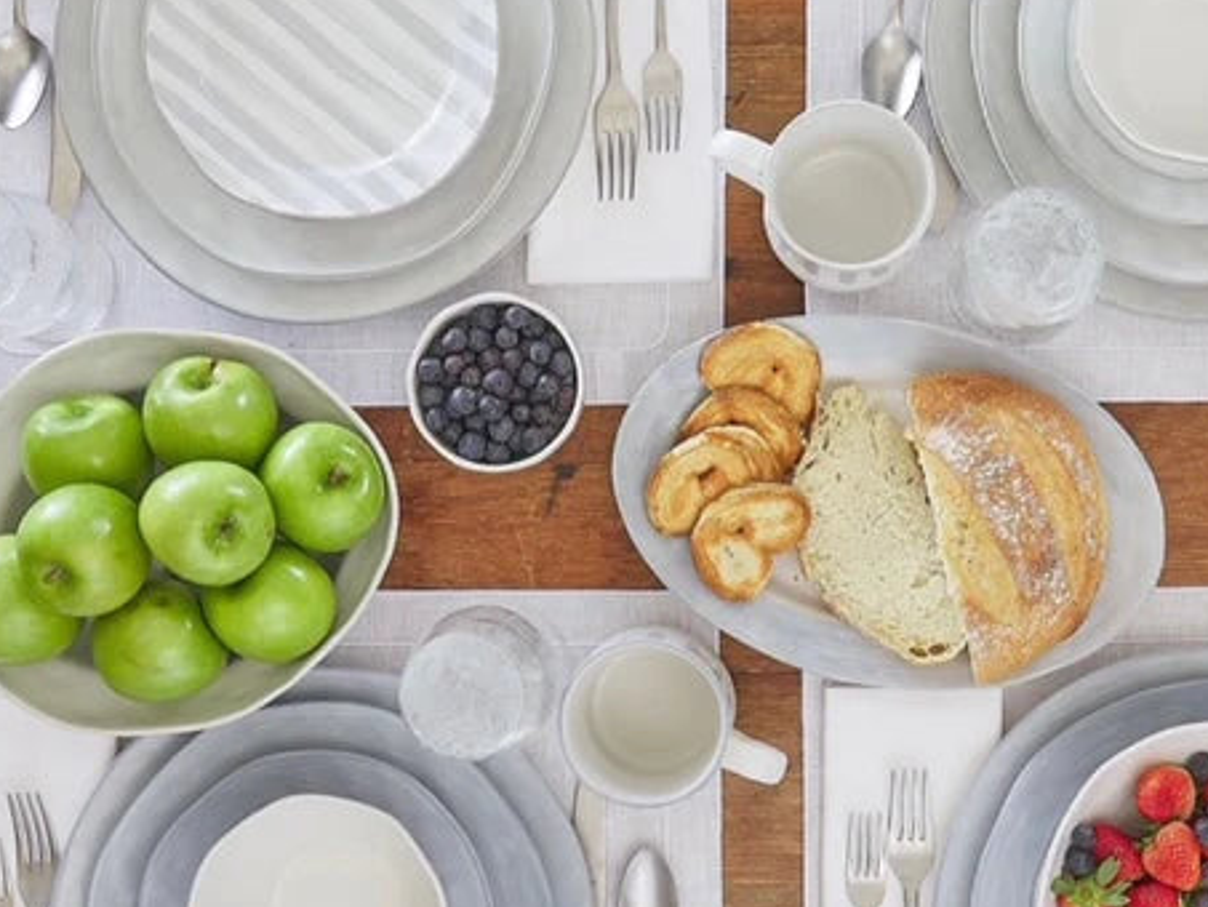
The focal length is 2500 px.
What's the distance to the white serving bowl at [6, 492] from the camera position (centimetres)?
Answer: ~137 cm
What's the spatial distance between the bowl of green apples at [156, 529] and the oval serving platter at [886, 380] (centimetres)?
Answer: ~42 cm
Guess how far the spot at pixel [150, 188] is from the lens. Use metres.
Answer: ~1.40 m
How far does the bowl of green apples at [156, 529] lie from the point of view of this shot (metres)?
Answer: ~1.31 m
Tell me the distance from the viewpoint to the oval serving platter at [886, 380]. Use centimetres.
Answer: ~144 cm
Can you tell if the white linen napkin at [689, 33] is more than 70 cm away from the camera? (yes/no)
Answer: Yes
